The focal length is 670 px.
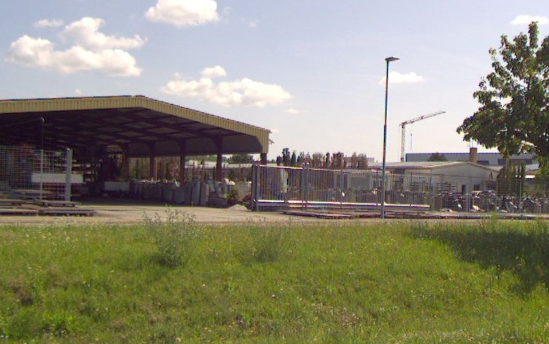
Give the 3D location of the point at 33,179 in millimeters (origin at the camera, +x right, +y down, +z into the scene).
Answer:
(-10832, 346, 31002)

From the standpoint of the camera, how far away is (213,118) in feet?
114

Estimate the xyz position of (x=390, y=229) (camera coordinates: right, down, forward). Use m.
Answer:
(2.28, 1.09, 13.13)

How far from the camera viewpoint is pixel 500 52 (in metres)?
14.8

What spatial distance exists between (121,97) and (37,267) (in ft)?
82.1

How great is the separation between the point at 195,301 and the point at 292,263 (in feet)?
6.28

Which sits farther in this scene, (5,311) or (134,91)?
(134,91)

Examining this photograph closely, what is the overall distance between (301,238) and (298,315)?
3.01 m

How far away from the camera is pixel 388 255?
1023cm

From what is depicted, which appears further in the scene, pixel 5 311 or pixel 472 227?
pixel 472 227

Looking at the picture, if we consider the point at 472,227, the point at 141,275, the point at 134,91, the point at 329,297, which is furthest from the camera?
the point at 134,91

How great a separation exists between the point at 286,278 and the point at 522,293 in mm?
3849

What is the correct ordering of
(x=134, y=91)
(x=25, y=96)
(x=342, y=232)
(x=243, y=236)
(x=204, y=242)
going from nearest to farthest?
(x=204, y=242) → (x=243, y=236) → (x=342, y=232) → (x=25, y=96) → (x=134, y=91)

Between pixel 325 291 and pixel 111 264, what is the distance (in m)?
2.80

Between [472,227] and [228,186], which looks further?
[228,186]

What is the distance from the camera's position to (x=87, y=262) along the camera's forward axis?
8.49m

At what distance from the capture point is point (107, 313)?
24.6ft

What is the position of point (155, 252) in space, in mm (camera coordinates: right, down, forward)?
(-1573, 1032, 9035)

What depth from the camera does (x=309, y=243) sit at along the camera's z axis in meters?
10.6

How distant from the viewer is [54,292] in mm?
7494

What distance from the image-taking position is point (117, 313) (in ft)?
24.7

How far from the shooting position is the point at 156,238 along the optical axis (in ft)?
29.0

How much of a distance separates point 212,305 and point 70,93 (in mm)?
24581
